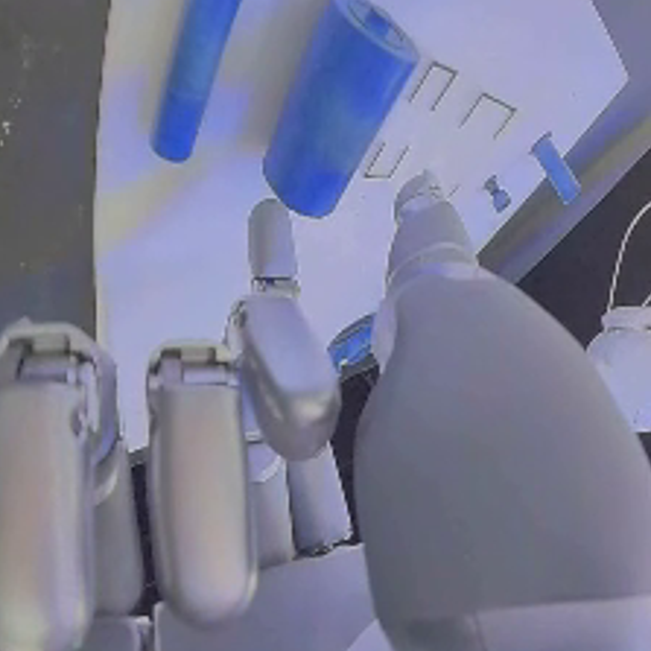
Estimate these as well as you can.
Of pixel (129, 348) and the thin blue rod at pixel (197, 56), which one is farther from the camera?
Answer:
pixel (129, 348)
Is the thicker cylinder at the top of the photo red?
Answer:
No, the thicker cylinder is blue.
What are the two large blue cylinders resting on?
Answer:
A pale, flat surface
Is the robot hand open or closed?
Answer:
Open
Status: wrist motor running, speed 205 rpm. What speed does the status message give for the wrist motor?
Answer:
The wrist motor speed is given as 205 rpm.
